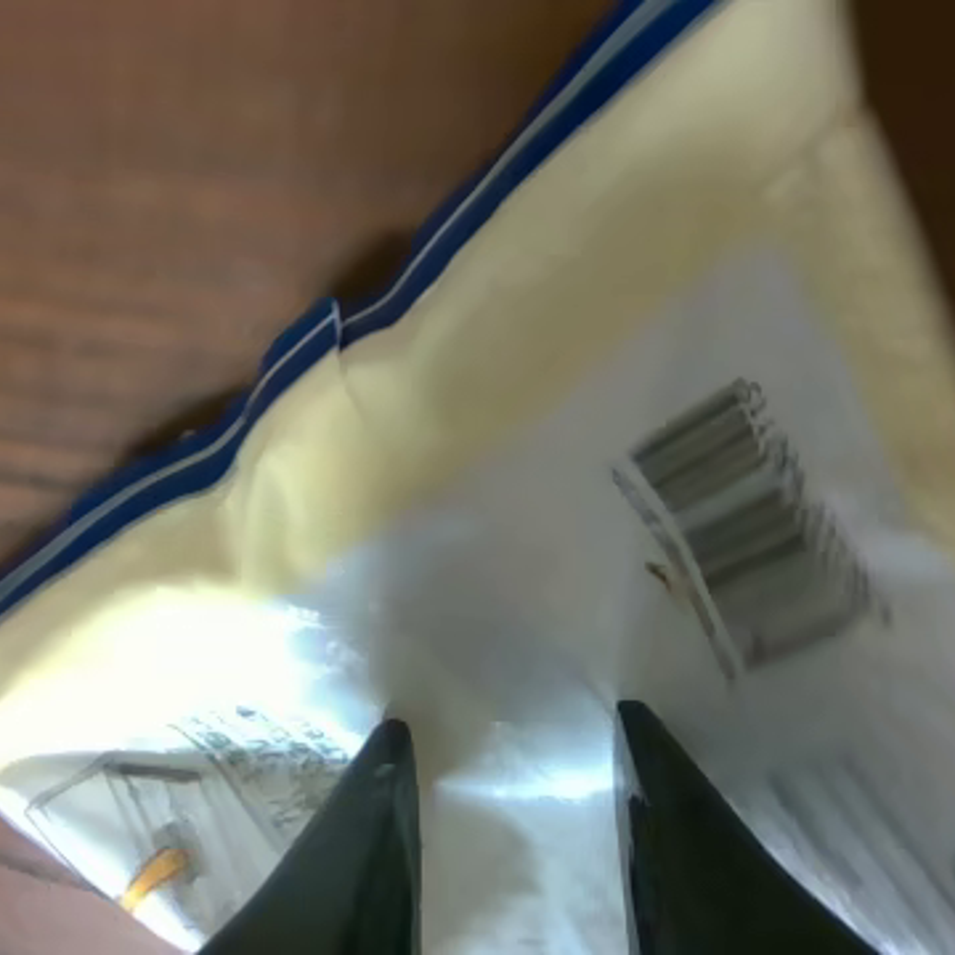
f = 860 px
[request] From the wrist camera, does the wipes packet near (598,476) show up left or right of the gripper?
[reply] right
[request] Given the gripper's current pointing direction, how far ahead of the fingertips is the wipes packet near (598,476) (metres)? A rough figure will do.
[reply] 0.03m
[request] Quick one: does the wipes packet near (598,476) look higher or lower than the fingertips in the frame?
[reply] higher
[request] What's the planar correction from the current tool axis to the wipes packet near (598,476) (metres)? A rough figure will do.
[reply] right by 0.01m, then up by 0.02m
